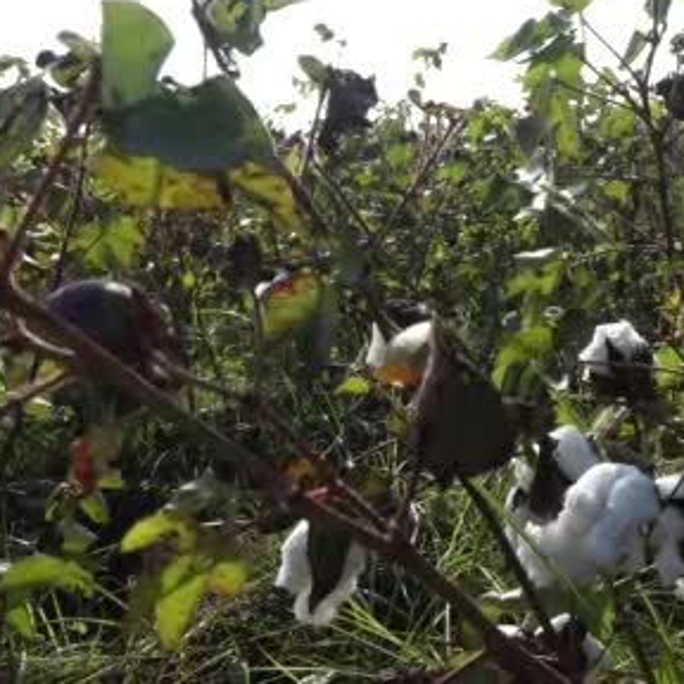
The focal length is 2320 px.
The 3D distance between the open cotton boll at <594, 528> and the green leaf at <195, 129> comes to 32.9 centimetres.
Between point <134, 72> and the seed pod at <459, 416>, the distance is 17.3 centimetres.
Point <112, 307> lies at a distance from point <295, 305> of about 11.4 centimetres.
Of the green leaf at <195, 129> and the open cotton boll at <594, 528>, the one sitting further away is the open cotton boll.
